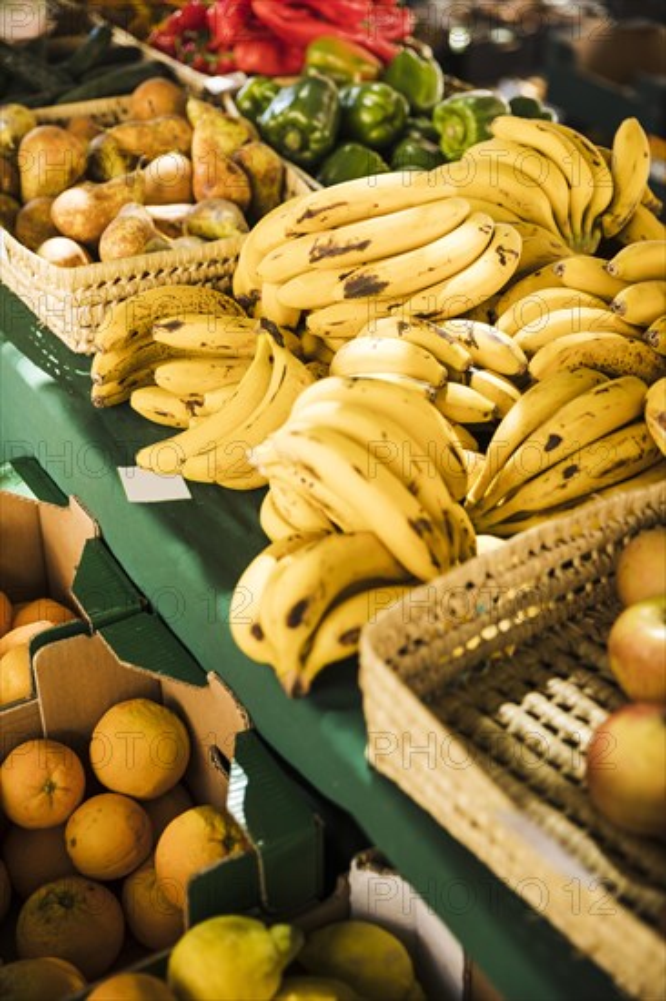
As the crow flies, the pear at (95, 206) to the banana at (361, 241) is 0.33 m.
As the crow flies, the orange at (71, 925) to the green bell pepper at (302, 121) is 0.84 m.
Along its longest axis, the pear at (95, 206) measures 0.09 m.
